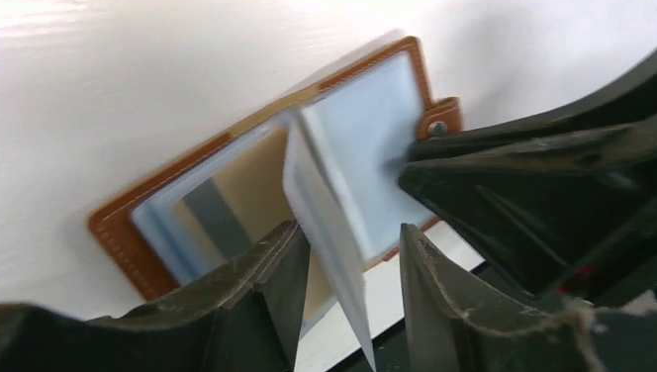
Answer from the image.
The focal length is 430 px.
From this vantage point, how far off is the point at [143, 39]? Around 15.0 cm
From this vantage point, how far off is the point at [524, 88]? Around 28.0 cm
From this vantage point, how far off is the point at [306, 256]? Around 14.4 cm
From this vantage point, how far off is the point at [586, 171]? Around 14.6 cm
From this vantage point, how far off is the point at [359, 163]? Around 20.4 cm
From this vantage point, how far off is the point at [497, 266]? Around 18.6 cm
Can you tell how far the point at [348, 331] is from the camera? Around 23.7 cm
